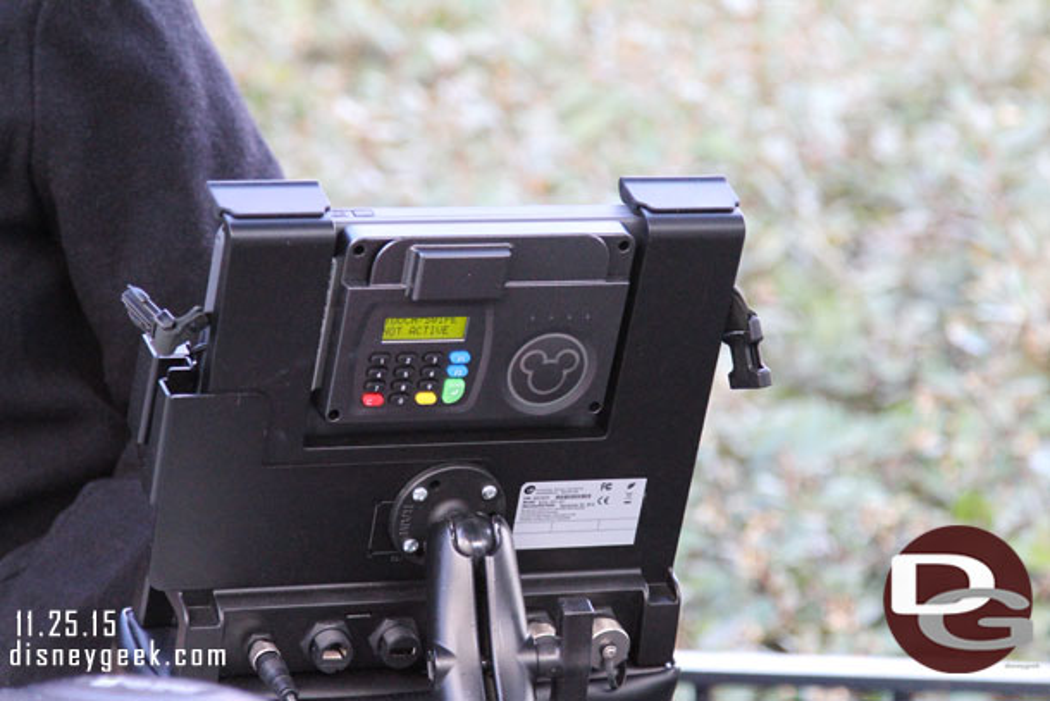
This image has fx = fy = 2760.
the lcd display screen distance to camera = 1.49 m
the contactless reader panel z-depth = 1.50 m
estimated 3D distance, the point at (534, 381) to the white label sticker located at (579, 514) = 0.11 m
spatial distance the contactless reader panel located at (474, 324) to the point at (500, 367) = 0.03 m
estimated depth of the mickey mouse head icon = 1.53 m
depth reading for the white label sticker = 1.60 m
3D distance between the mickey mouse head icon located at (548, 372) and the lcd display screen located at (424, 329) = 0.08 m
